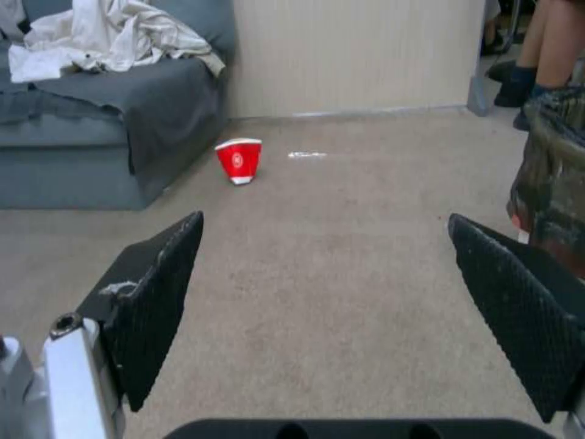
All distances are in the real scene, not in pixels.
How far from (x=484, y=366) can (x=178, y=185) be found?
92.4 centimetres

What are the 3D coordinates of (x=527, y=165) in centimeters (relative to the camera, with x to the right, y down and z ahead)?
(38.5, -7.0, 48.3)

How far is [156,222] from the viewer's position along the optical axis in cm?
84.3

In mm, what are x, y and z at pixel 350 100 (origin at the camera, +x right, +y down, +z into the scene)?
(287, -446, 1447)

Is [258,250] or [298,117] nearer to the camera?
[258,250]

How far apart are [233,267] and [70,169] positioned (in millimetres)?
618

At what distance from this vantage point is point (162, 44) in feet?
3.676

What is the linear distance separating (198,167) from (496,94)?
1494 millimetres

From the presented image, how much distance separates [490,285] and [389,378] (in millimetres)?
391

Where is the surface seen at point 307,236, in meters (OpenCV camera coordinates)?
(0.039, 0.025, 0.743)

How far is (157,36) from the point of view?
3.650 ft

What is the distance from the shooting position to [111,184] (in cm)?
88.7

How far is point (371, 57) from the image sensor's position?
1368 millimetres

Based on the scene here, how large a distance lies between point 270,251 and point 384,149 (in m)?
0.626

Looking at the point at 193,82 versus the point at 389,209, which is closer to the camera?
the point at 389,209

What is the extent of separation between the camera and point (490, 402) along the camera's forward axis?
406 mm

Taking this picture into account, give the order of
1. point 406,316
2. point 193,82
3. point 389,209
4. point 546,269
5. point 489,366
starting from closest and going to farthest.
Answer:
point 546,269 < point 489,366 < point 406,316 < point 389,209 < point 193,82

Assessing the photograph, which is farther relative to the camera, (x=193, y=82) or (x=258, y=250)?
(x=193, y=82)

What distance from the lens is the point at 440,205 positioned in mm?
813

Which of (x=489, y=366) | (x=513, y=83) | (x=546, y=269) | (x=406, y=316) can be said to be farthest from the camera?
(x=513, y=83)

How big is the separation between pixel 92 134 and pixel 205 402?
2.267ft

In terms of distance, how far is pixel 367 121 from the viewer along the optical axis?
136.1cm

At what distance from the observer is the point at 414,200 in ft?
2.747
